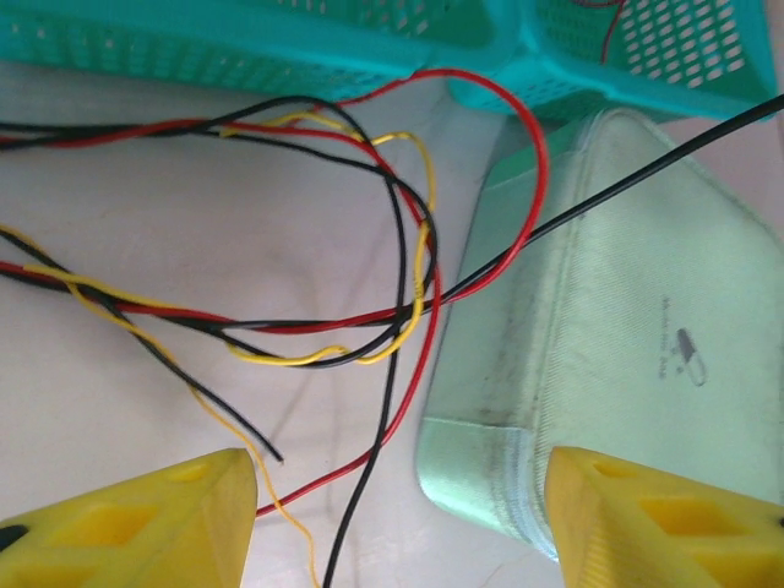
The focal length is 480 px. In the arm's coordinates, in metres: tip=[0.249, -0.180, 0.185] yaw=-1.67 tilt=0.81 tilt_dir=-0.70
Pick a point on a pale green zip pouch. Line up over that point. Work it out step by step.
Pale green zip pouch: at (613, 331)
Going straight down, the gripper lands at: (227, 423)
Gap right in the image: about 0.176 m
Gap up in the image: about 0.044 m
Image right, in the arm's axes = (cos(yaw), sin(yaw)) = (cos(-1.67), sin(-1.67)) = (-0.099, -0.995)
Image up, in the arm's axes = (-sin(yaw), cos(yaw)) = (0.995, -0.099)
Move = gap right * image right + gap up * image up = 0.176 * (-0.099, -0.995) + 0.044 * (0.995, -0.099) = (0.026, -0.179) m
New position = tip + move = (0.249, -0.180) + (0.026, -0.179) = (0.275, -0.359) m
Length of the move = sqrt(0.026^2 + (-0.179)^2) = 0.181 m
Already lined up (within 0.02 m)? 0.181 >= 0.02, so no
